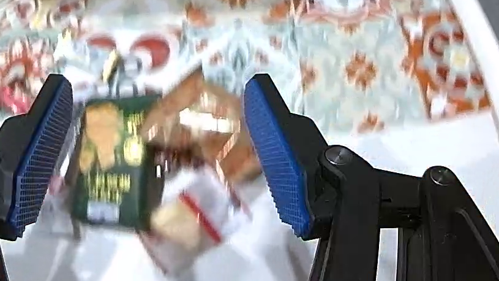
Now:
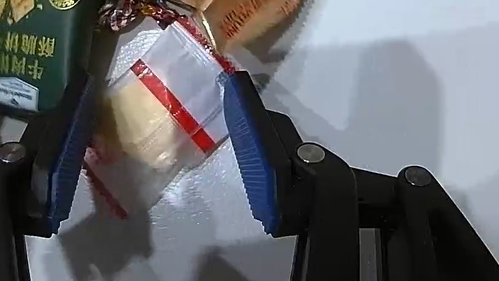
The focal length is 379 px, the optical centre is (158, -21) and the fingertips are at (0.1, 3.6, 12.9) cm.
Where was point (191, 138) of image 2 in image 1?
[210, 233]
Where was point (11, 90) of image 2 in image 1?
[100, 209]
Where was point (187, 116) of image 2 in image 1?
[208, 221]
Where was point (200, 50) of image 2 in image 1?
[216, 181]
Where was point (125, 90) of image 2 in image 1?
[173, 205]
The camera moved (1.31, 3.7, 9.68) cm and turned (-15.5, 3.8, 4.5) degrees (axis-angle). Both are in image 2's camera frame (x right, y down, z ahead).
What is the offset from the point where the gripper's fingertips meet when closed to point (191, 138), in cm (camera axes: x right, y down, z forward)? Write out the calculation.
Match in image 1: (210, 233)
Lens distortion: too large to triangulate
Estimated depth ≈ 11.7 cm
Right of the camera ≈ 1.1 cm
Down from the camera ≈ 5.2 cm
From the fingertips = (right, down, depth) - fingertips = (1.1, 5.2, 11.7) - (0.1, 3.6, 12.9) = (1.0, 1.6, -1.2) cm
Would closing now pinch that exact spot? maybe
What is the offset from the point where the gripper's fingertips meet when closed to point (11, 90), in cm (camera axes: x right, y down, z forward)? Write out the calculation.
Match in image 1: (100, 209)
Lens distortion: large, but it has little effect on this depth
Corrected for the turn = (100, 209) rotated by (15.5, -3.8, -4.5) degrees = (95, 92)
Disparity in x = 95 - 11 = 84 px
Pixels from centre = 95 - 158 = -63 px
Depth = (focal length * move right - pixels from centre * move ahead) / disparity = (379 * 1.31 - (-63) * 9.68) / 84 = (496.49 - (-609.84)) / 84 = 1106.33 / 84 = 13.2 cm
Right of the camera ≈ -5.6 cm
Down from the camera ≈ 4.2 cm
From the fingertips = (right, down, depth) - fingertips = (-5.6, 4.2, 13.2) - (0.1, 3.6, 12.9) = (-5.7, 0.6, 0.3) cm
Would closing now pinch that exact spot? no
